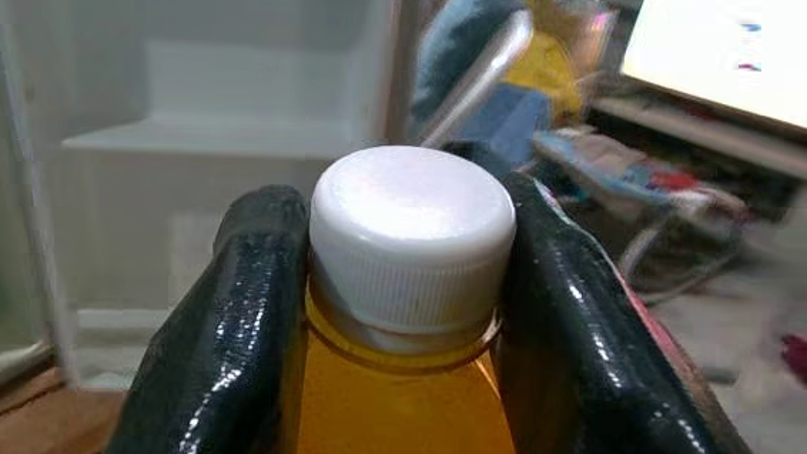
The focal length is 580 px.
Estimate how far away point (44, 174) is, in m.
0.574
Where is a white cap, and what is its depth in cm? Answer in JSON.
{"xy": [412, 227], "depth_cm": 7.2}
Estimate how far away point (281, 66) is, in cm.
61.0
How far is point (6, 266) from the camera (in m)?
0.776
